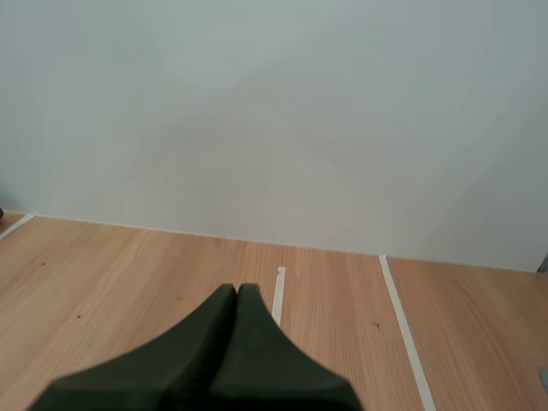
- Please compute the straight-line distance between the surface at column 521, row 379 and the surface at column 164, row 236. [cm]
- 51.6cm
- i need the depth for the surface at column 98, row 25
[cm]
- 41.7cm
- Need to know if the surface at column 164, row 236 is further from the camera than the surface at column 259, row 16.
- yes
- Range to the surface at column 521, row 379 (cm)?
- 36.8cm
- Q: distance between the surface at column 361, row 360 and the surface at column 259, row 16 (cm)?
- 42.2cm
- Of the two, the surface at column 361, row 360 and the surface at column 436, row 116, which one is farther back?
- the surface at column 436, row 116
